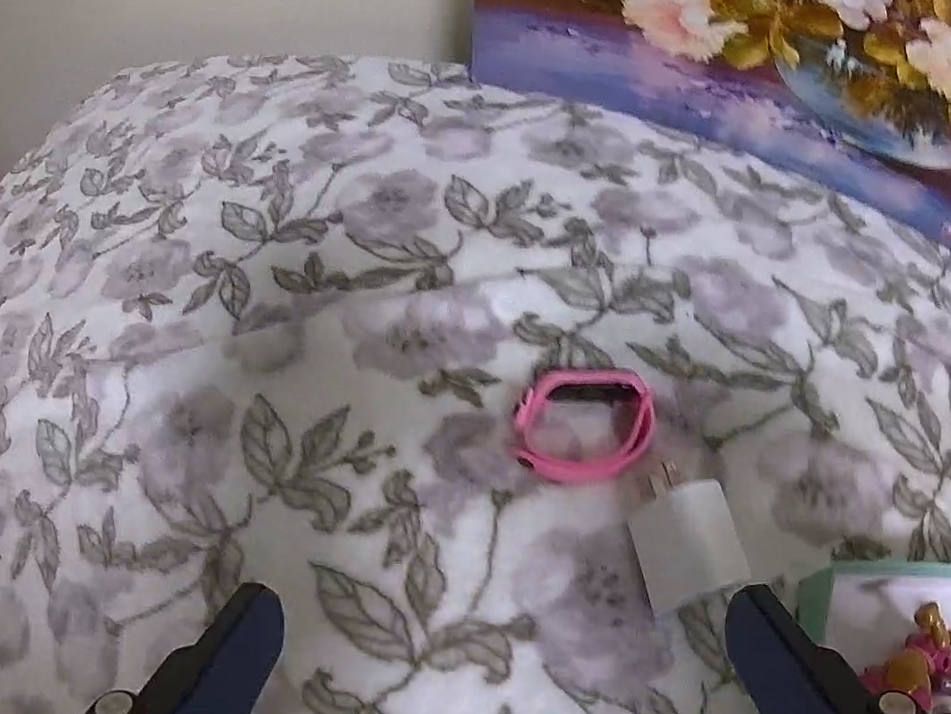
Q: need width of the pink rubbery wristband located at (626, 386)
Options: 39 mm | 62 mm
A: 62 mm
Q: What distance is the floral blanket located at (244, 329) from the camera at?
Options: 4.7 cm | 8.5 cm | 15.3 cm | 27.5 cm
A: 27.5 cm
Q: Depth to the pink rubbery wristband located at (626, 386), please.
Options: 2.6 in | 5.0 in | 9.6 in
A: 9.6 in
